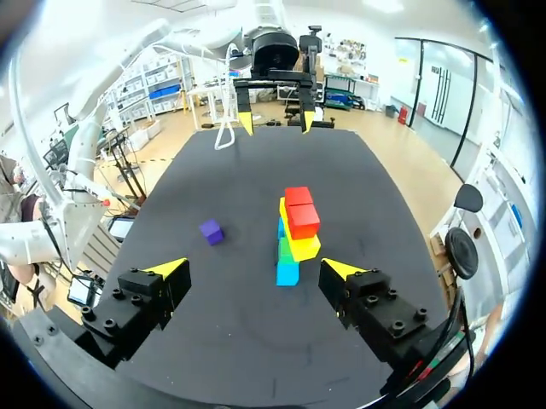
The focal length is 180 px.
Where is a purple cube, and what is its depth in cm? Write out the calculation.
Position in the image: (212, 231)
Edge pixels: (206, 221), (217, 243)
Span in the image = sqrt((217 - 206)^2 + (243 - 221)^2) = 25 px
Physical span ≈ 4.4 cm
Distance = focal length * physical span / span in the image = 180 * 4.4 / 25 = 31.7 cm
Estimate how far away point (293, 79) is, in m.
0.253
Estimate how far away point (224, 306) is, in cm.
23.1
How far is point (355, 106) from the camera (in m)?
3.436
